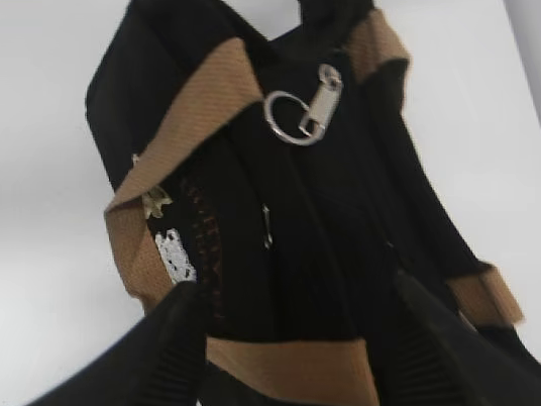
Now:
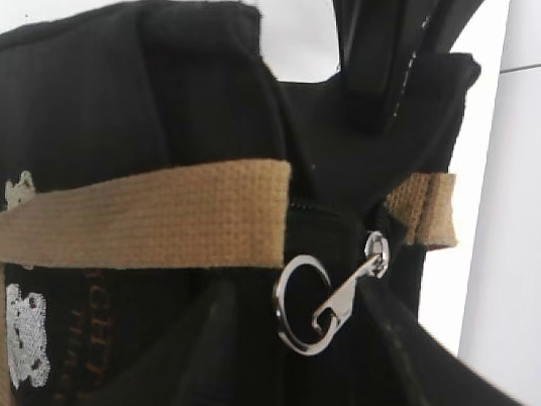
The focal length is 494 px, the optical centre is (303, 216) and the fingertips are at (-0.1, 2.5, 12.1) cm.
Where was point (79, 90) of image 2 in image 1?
[134, 75]
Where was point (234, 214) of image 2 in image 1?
[224, 82]
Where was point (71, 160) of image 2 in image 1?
[149, 122]
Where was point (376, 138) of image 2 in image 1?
[333, 23]
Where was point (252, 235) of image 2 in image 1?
[237, 88]
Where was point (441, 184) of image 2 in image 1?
[374, 19]
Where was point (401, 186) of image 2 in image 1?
[352, 38]
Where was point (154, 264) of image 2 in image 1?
[202, 138]
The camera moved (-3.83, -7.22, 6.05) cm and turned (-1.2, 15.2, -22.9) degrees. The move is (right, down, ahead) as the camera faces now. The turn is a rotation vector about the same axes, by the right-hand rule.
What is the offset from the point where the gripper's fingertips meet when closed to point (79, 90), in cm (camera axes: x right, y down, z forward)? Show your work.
Match in image 1: (134, 75)
Lens distortion: small
Corrected for the turn = (134, 75) rotated by (1.2, -15.2, 22.9) degrees = (55, -44)
Parallax in y = -44 - 90 = -134 px
Pixels from centre = -44 - 216 = -260 px
Depth = (focal length * move down - pixels from centre * move ahead) / parallax = (494 * (-7.22) - (-260) * 6.05) / (-134) = (-3566.68 - (-1573)) / (-134) = -1993.68 / (-134) = 14.9 cm
Right of the camera = (x - centre x) * depth / focal length = (79 - 303) * 14.9 / 494 = -6.8 cm
Down from the camera = (y - centre y) * depth / focal length = (90 - 216) * 14.9 / 494 = -3.8 cm
From the fingertips = (right, down, depth) - fingertips = (-6.8, -3.8, 14.9) - (-0.1, 2.5, 12.1) = (-6.7, -6.3, 2.8) cm
If I closed now, would that point be between the fingertips? no
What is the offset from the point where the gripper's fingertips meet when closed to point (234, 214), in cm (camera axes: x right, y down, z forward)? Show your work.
Match in image 1: (224, 82)
Lens distortion: small
Corrected for the turn = (224, 82) rotated by (1.2, -15.2, 22.9) degrees = (150, 13)
Parallax in y = 13 - 214 = -201 px
Pixels from centre = 13 - 216 = -203 px
Depth = (focal length * move down - pixels from centre * move ahead) / parallax = (494 * (-7.22) - (-203) * 6.05) / (-201) = (-3566.68 - (-1228.15)) / (-201) = -2338.53 / (-201) = 11.6 cm
Right of the camera = (x - centre x) * depth / focal length = (234 - 303) * 11.6 / 494 = -1.6 cm
Down from the camera = (y - centre y) * depth / focal length = (214 - 216) * 11.6 / 494 = 0.0 cm
From the fingertips = (right, down, depth) - fingertips = (-1.6, 0.0, 11.6) - (-0.1, 2.5, 12.1) = (-1.5, -2.5, -0.5) cm
If I closed now, would that point be between the fingertips? no
